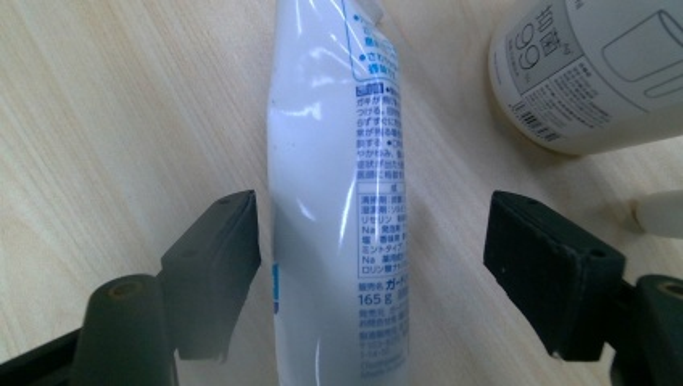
**Give the depth of the spot at pixel x=44, y=26 relative to the camera. Give it in mm.**
129 mm

**Which object lies further away from the lens, the spot at pixel x=63, y=221 or the white tube at x=342, y=193?**
the spot at pixel x=63, y=221

**The spot at pixel x=633, y=81 vs the spot at pixel x=195, y=172: is the first one farther from the camera?**
no

**Find the distance between the spot at pixel x=583, y=190 and the camera. Give it in mm.**
139 mm

